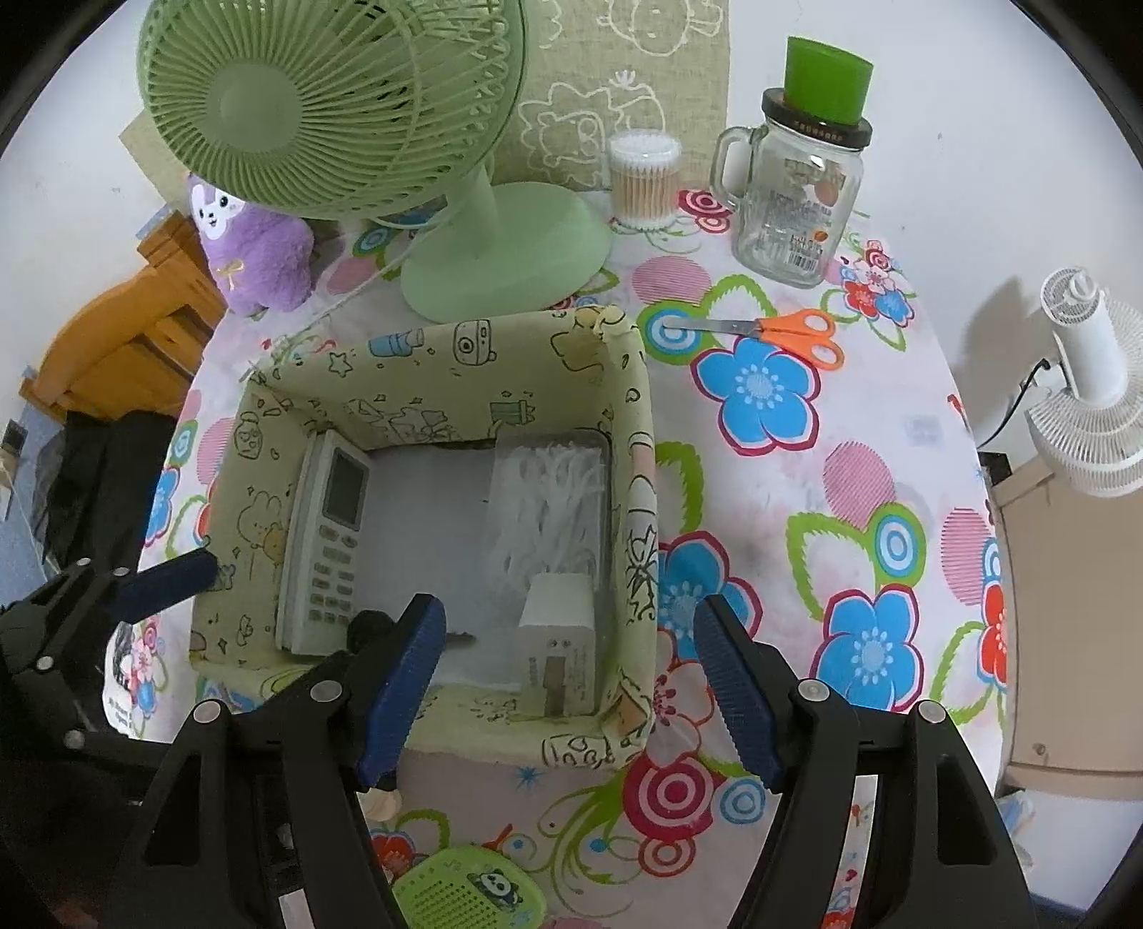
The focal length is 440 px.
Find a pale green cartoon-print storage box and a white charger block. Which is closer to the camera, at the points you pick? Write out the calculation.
Pale green cartoon-print storage box: pixel (549, 372), depth ≈ 18.0 cm
White charger block: pixel (557, 624), depth ≈ 14.0 cm
Compare the depths: 14.0 < 18.0
Answer: white charger block
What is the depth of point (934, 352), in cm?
24.0
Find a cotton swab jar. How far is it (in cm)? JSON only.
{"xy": [644, 159], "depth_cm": 24.7}
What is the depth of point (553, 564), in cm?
20.3
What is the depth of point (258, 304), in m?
0.33
